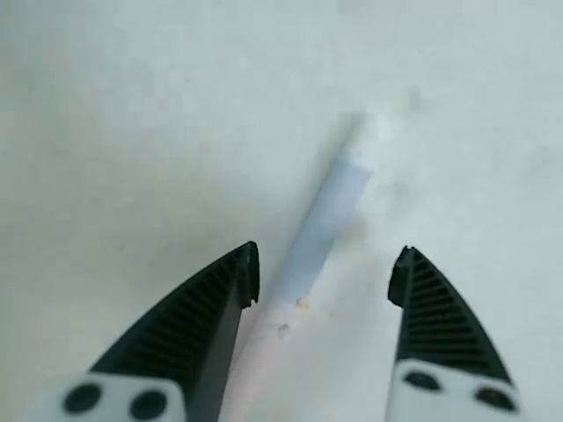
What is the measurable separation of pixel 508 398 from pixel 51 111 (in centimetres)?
16.8

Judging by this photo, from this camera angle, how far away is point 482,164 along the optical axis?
0.517 feet

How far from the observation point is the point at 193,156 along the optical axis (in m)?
0.157

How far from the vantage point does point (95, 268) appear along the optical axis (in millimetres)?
175

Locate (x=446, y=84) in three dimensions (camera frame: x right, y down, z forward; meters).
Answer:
(0.057, -0.046, 0.146)

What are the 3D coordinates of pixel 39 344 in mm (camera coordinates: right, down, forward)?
(-119, 63, 189)

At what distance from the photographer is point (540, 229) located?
0.166 meters

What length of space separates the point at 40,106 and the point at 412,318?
0.489 feet

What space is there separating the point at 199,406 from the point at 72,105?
12.2 centimetres

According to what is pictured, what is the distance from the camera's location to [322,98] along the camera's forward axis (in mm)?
151

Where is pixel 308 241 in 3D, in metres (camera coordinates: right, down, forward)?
(0.008, 0.013, 0.168)

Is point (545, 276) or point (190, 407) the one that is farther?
point (545, 276)

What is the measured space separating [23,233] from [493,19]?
202mm

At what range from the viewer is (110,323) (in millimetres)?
185

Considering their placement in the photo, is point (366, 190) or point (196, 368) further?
point (366, 190)

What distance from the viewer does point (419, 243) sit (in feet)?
0.558

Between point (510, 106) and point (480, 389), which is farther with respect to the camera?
point (510, 106)

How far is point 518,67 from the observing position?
0.144m

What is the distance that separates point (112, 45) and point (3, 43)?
1.55 inches

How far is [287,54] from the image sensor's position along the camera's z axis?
0.144 metres
